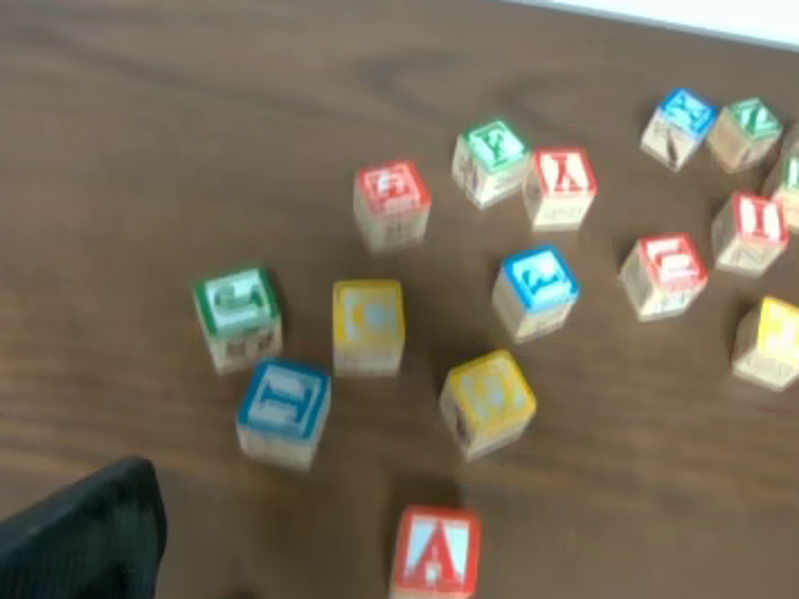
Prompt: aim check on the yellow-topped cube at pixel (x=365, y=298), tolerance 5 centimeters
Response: No

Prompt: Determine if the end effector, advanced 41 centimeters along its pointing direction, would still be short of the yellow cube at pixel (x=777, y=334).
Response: No

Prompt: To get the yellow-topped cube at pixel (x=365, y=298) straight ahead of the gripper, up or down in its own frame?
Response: Down

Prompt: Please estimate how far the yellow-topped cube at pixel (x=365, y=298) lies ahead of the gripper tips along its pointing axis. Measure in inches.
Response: 8.2 inches

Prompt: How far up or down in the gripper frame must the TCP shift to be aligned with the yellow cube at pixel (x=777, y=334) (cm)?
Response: 12.8 centimeters down

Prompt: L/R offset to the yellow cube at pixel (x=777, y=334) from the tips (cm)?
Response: 13.3 centimeters right

